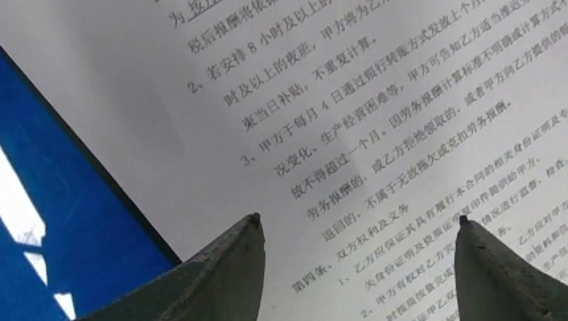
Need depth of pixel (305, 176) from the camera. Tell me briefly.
Pixel (305, 176) appears at a camera distance of 183 millimeters.

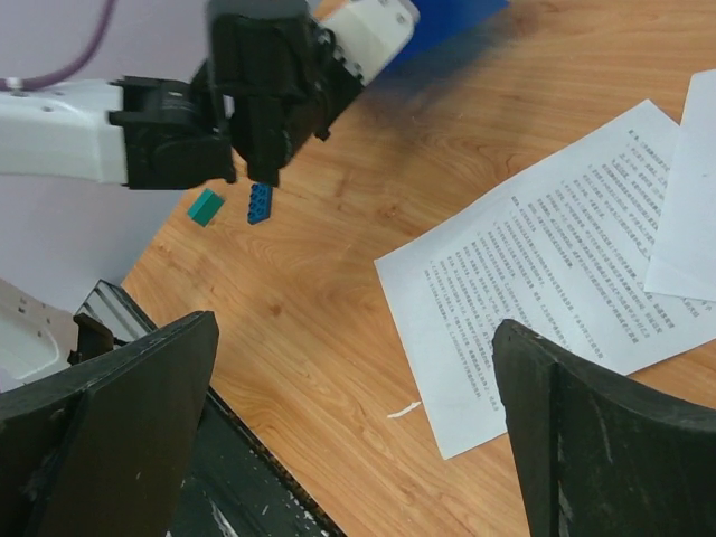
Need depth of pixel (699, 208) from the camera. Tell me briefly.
Pixel (699, 208) appears at a camera distance of 353 millimeters.

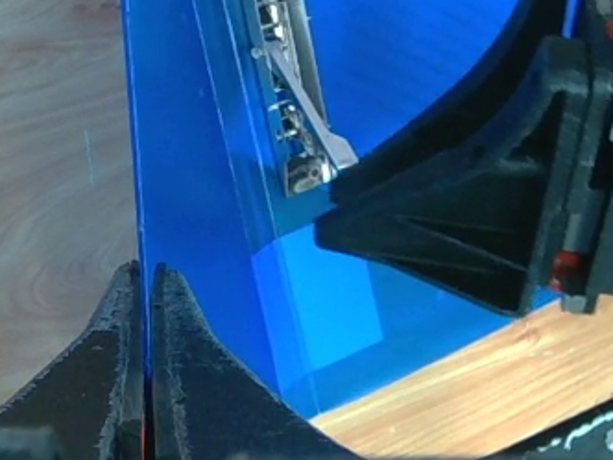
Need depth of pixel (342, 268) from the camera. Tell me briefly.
Pixel (342, 268) appears at a camera distance of 383 millimeters.

